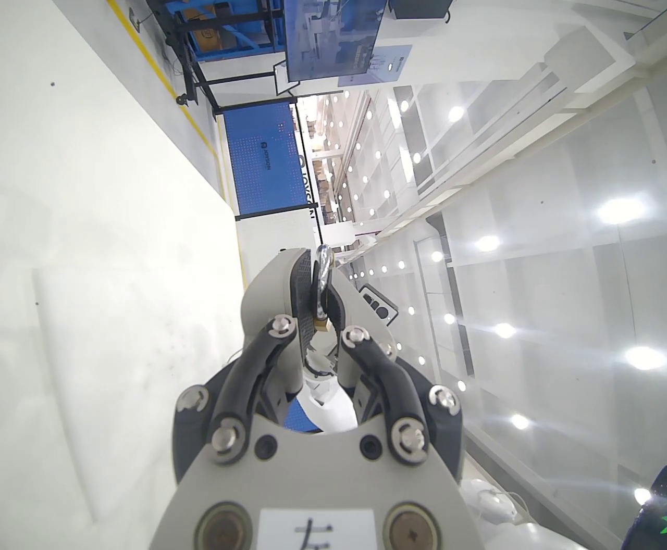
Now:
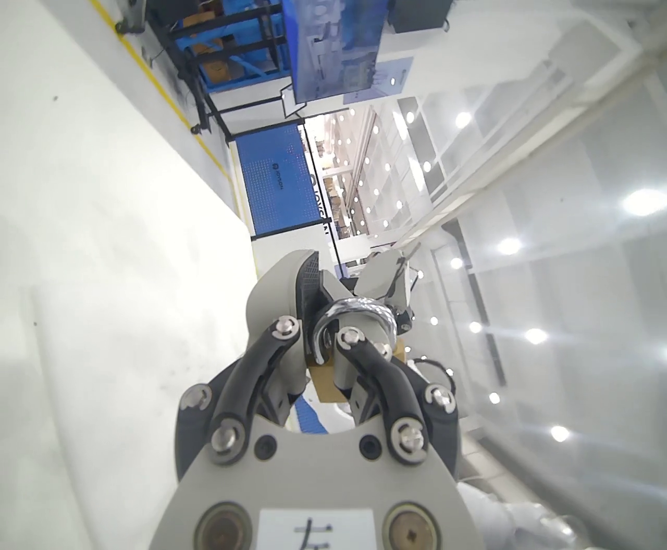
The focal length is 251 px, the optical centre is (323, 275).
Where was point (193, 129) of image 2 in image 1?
[178, 99]
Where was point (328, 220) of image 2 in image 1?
[315, 205]
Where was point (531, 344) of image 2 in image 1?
[500, 338]
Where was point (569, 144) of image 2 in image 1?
[555, 148]
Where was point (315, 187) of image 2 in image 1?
[303, 169]
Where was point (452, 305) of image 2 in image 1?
[429, 296]
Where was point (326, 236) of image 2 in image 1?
[312, 221]
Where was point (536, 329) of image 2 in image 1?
[505, 324]
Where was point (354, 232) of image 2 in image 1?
[340, 218]
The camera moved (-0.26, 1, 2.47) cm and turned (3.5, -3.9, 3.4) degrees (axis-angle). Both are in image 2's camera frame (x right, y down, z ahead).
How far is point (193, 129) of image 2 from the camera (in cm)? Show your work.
Same point in image 1: (178, 99)
Lens distortion: too large to triangulate
Depth ≈ 222.6 cm
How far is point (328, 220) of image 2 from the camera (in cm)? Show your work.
Same point in image 1: (315, 205)
Lens distortion: small
With the camera's turn undone = (315, 205) rotated by (-3.5, 3.9, -3.4) degrees = (328, 221)
Disparity in y = 221 - 220 = 1 px, too small to triangulate
Depth ≈ 332.9 cm
